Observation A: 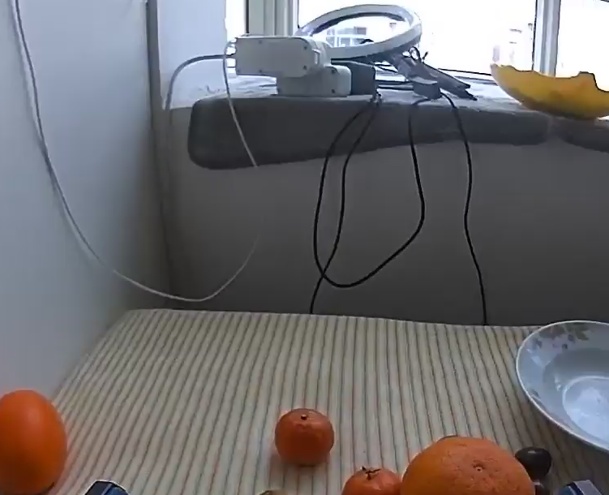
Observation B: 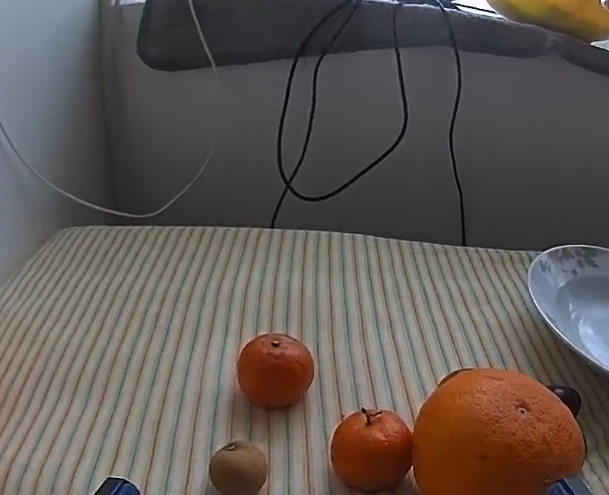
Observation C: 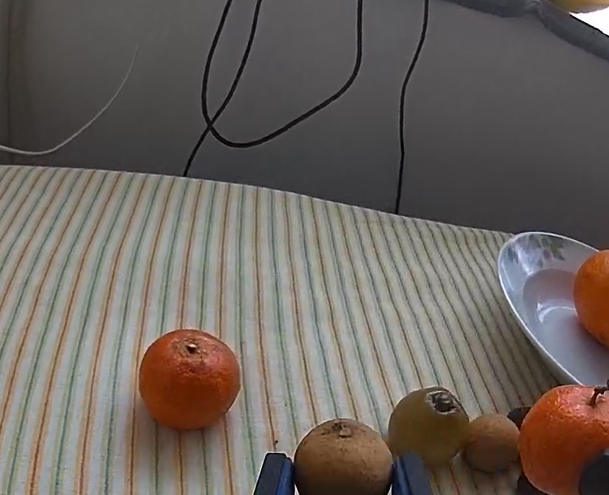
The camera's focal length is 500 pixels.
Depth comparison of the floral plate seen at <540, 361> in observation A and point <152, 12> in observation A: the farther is point <152, 12> in observation A.
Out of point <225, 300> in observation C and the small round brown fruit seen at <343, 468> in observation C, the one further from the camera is point <225, 300> in observation C.
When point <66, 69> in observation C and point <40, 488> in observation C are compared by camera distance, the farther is point <66, 69> in observation C.
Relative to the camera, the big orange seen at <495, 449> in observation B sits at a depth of 6 inches.
